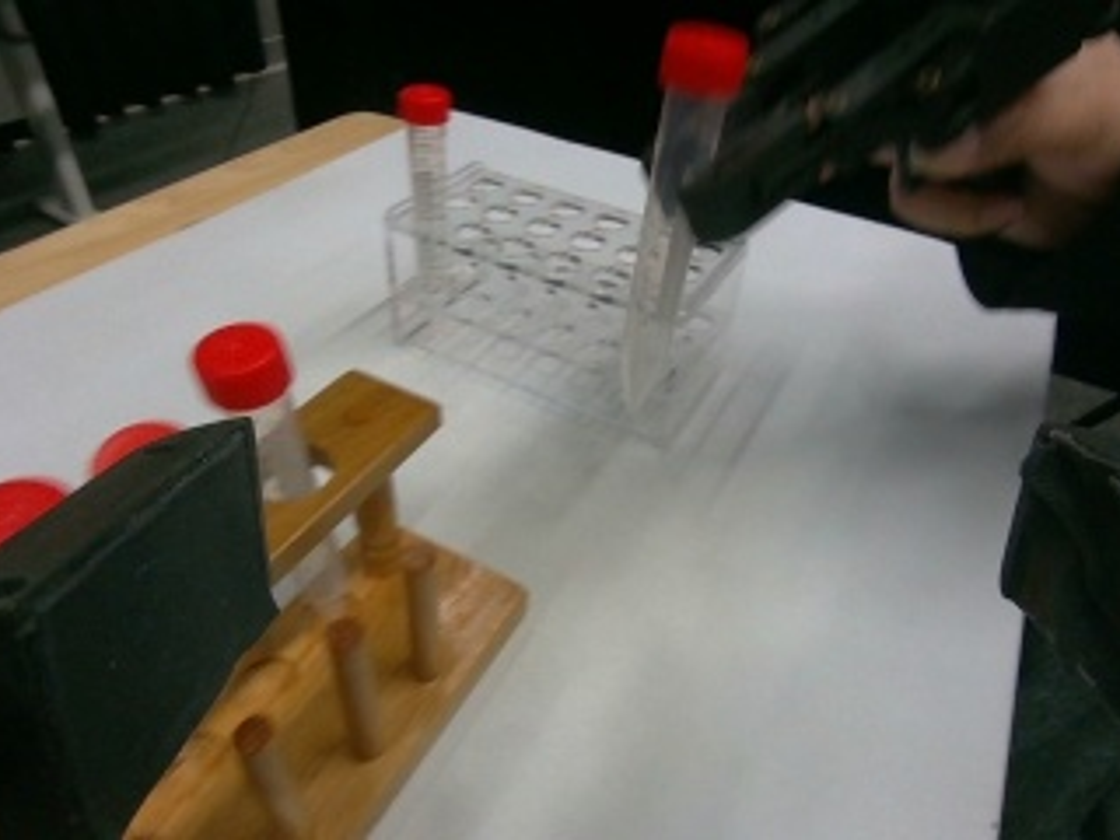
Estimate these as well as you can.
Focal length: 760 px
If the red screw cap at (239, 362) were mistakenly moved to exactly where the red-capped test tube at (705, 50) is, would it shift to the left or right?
right

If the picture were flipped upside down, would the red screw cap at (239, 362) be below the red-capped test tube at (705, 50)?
no

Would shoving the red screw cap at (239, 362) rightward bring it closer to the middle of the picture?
yes

